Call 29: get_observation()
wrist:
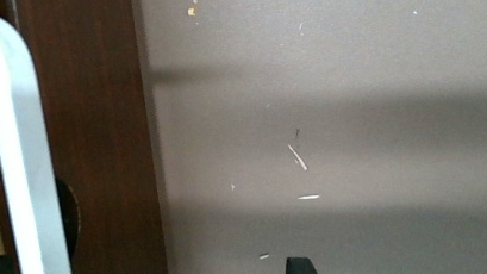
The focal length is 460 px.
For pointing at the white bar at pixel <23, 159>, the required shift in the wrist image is up.
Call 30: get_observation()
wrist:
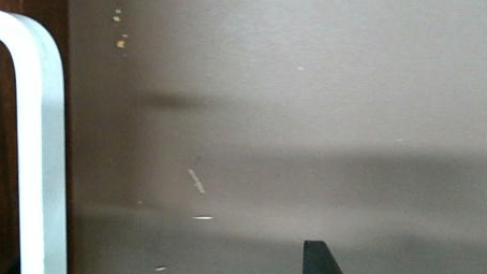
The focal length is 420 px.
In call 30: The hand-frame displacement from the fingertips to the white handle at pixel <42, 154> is 1.4 inches to the left, 1.9 inches up and 1.8 inches back.
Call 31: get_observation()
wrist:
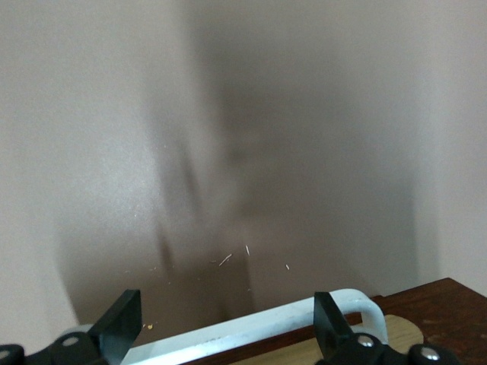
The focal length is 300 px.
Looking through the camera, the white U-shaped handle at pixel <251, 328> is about 6.0 inches away.
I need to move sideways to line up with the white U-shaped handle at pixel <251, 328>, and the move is 0.5 inches to the right.
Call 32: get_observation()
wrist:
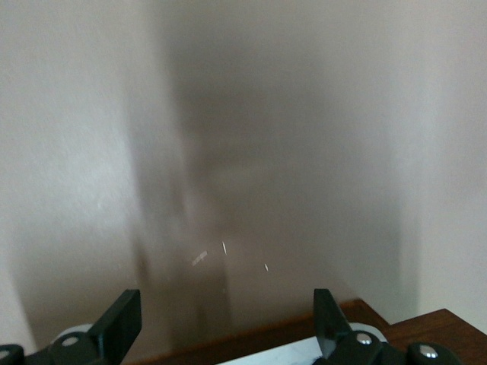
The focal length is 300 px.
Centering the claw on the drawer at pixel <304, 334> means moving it 2.6 inches to the right and 3.5 inches down.
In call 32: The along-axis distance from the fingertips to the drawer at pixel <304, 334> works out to 4.1 inches.
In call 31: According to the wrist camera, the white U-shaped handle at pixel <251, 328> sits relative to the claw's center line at 0.4 inches down.
